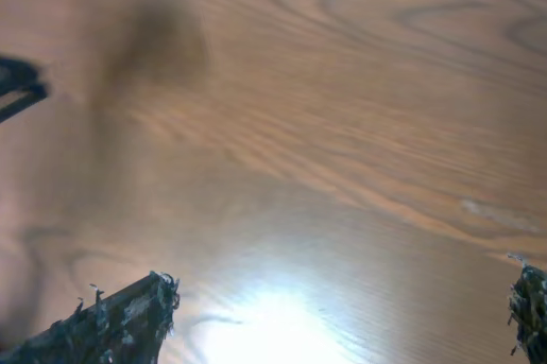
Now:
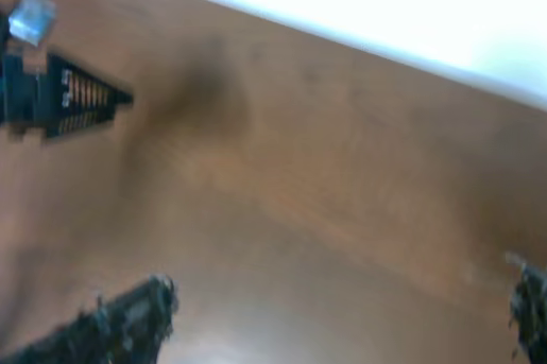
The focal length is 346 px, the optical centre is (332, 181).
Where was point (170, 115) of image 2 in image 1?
[127, 68]
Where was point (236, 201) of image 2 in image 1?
[208, 156]
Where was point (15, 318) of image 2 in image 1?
[38, 291]
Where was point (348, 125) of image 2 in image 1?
[320, 48]
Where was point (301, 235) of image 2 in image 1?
[279, 185]
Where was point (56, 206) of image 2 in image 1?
[44, 184]
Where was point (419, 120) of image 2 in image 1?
[404, 26]
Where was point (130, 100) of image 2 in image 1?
[38, 73]
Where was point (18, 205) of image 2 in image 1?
[11, 187]
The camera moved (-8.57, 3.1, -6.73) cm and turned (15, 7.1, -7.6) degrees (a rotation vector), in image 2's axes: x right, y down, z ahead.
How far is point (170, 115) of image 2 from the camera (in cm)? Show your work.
Match in image 1: (127, 68)
Lens distortion: small
Corrected for the turn = (127, 68) rotated by (-15, -7.1, 7.6) degrees = (91, 128)
Parallax in x = 91 - 170 = -79 px
Pixels from centre = 91 - 332 = -241 px
Depth = (focal length * move right - pixels from centre * move ahead) / parallax = (346 * (-8.57) - (-241) * (-6.73)) / (-79) = (-2965.22 - 1621.93) / (-79) = -4587.15 / (-79) = 58.1 cm
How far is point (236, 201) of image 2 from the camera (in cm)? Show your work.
Match in image 1: (208, 156)
Lens distortion: small
Corrected for the turn = (208, 156) rotated by (-15, -7.1, 7.6) degrees = (154, 228)
Parallax in x = 154 - 236 = -82 px
Pixels from centre = 154 - 332 = -178 px
Depth = (focal length * move right - pixels from centre * move ahead) / parallax = (346 * (-8.57) - (-178) * (-6.73)) / (-82) = (-2965.22 - 1197.94) / (-82) = -4163.16 / (-82) = 50.8 cm
